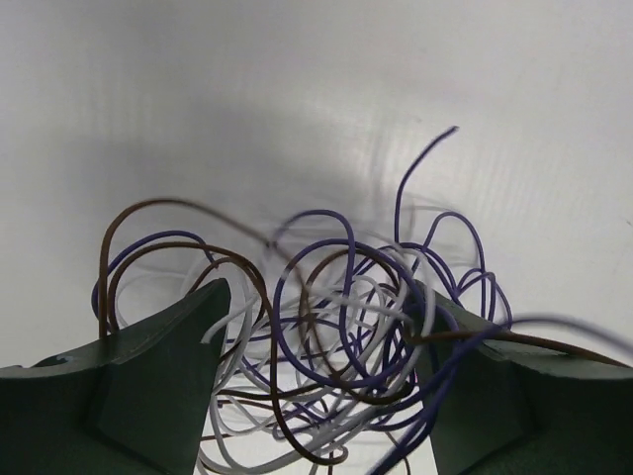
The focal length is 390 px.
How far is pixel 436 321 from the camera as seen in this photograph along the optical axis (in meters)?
0.112

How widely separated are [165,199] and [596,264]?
21.5cm

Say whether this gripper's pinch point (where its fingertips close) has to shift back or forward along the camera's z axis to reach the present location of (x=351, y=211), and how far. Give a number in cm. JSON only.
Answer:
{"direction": "forward", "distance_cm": 2.0}

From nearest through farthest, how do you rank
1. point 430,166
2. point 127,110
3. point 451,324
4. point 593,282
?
1. point 451,324
2. point 127,110
3. point 430,166
4. point 593,282

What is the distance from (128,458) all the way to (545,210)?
0.193 meters

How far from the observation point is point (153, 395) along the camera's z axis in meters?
0.086

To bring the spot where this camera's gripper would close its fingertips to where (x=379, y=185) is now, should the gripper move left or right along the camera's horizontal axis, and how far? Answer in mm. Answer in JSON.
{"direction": "right", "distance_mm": 28}

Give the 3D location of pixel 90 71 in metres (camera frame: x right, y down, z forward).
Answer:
(-0.082, -0.061, 0.137)

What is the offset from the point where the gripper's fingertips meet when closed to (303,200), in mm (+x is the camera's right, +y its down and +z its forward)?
(-5, -35, 15)

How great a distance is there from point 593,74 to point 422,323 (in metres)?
0.139

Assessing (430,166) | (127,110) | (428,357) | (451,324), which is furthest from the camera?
(430,166)

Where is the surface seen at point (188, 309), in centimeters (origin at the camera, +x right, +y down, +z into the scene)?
(-3.7, 1.9, 11.1)

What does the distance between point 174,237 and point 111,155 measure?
0.039m

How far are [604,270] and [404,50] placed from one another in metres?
0.158

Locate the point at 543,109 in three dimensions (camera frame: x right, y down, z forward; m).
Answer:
(0.099, -0.059, 0.170)

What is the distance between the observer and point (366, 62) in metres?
0.151

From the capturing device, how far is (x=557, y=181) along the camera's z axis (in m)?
0.182

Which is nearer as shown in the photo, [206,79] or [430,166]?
[206,79]

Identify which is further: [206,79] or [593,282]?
[593,282]

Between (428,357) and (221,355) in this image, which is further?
(221,355)

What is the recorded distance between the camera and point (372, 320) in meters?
0.184

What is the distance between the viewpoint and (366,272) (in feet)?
0.587

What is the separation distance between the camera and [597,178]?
18.5cm

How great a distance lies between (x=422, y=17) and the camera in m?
0.149

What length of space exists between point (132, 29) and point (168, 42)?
12 millimetres

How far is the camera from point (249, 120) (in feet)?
0.495

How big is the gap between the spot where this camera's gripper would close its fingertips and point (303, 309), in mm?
30
